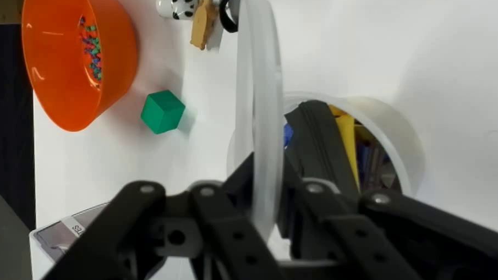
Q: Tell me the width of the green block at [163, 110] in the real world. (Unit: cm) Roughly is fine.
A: 4 cm
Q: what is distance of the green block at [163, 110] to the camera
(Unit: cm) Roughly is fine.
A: 39 cm
